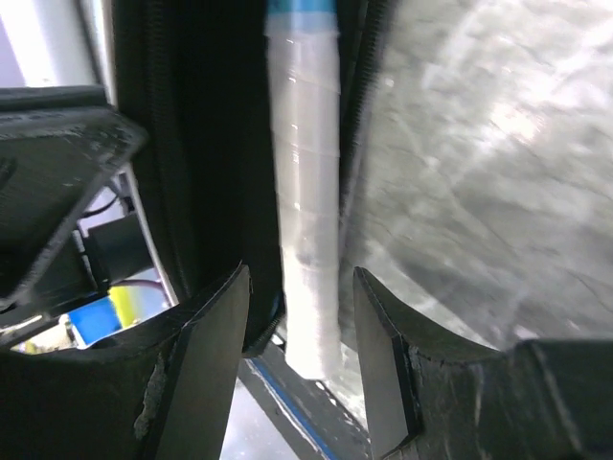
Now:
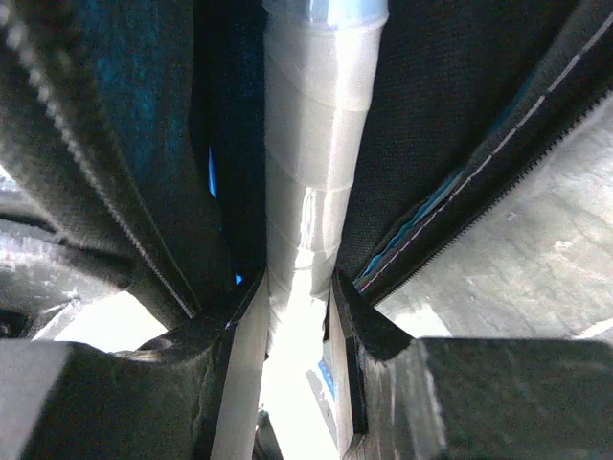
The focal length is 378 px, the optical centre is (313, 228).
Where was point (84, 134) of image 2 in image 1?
moved
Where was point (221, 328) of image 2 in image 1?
on the gripper
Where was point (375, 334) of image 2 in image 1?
on the gripper
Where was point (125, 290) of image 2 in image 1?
moved
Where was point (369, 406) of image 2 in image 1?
on the gripper
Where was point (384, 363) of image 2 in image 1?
on the gripper
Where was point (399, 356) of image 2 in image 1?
on the gripper
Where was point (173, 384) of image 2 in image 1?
on the gripper
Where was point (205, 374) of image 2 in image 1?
on the gripper
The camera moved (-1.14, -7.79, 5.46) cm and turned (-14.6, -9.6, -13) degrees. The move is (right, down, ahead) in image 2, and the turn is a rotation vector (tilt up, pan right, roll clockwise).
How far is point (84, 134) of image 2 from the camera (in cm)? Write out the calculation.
Match in image 1: it moved, so can't triangulate
Depth by eye ≈ 4.7 cm
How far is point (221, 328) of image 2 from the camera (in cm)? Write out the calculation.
Match in image 1: it moves with the camera, so can't triangulate
Depth by eye ≈ 8.5 cm
